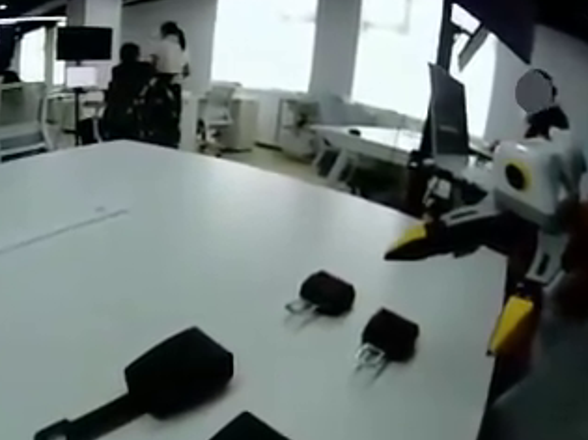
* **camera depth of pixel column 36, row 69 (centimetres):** 523.8
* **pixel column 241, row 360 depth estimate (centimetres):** 32.2
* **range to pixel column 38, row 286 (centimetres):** 36.3
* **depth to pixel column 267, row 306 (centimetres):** 40.7
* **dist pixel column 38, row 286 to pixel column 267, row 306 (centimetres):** 25.7
